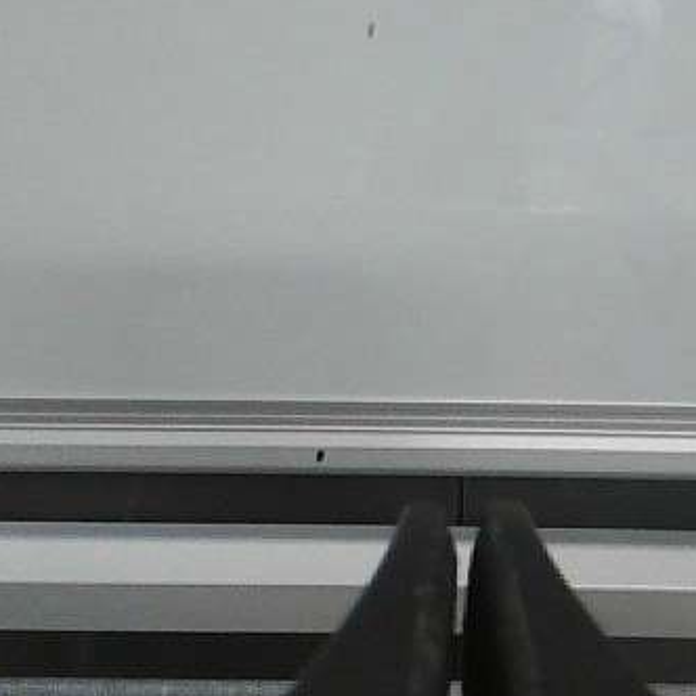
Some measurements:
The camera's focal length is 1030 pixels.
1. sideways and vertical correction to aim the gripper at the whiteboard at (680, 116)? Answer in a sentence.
For the TCP to aim directly at the whiteboard at (680, 116), the required in-plane correction is 4.3 centimeters right and 3.3 centimeters up.
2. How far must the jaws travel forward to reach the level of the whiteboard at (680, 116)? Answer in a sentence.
Along where the gripper points, the separation between its tips and the whiteboard at (680, 116) is 9.7 centimeters.
